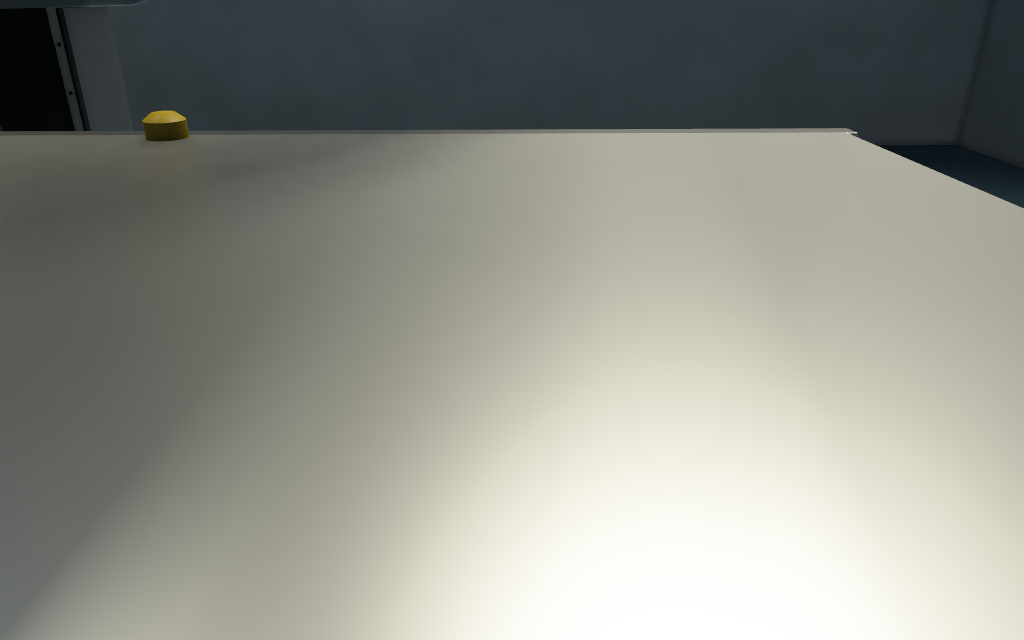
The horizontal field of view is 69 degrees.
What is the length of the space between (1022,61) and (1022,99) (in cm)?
21.2

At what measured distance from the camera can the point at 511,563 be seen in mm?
137

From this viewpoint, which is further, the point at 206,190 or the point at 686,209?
the point at 206,190

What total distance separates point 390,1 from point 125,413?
181.69 inches

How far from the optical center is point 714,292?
257mm

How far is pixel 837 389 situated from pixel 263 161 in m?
0.36

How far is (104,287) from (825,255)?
0.27 metres

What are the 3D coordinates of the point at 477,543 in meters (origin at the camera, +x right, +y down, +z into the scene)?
(-0.007, 0.043, 0.142)

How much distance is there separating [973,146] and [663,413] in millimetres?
5355

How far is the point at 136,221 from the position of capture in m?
0.33

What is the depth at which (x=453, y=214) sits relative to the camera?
0.34 meters

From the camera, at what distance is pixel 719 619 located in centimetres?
12.5

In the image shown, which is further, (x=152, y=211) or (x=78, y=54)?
(x=78, y=54)

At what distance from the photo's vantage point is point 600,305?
0.25 metres

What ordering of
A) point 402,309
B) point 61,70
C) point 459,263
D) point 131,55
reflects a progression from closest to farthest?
point 402,309, point 459,263, point 61,70, point 131,55

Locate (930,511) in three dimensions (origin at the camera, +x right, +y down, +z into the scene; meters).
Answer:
(0.085, 0.039, 0.151)

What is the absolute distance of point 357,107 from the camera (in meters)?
4.59

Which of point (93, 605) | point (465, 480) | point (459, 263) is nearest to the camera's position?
point (93, 605)

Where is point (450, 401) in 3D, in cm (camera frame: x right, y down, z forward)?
(-1.6, 2.1, 19.0)

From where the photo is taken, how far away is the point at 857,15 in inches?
174.54

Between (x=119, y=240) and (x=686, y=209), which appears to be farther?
(x=686, y=209)

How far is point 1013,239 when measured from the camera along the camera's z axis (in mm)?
310

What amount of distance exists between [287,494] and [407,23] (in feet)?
15.24
